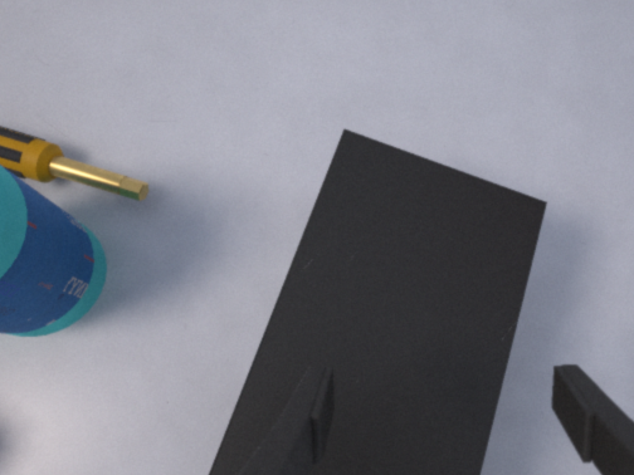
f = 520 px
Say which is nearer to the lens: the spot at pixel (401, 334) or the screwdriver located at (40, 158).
The spot at pixel (401, 334)
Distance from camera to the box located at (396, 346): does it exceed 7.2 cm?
Yes
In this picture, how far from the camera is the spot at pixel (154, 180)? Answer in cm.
27.3 cm
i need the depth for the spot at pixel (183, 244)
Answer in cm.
26.4 cm
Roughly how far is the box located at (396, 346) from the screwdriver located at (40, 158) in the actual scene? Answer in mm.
184 mm
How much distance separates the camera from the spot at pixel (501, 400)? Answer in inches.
9.5 in
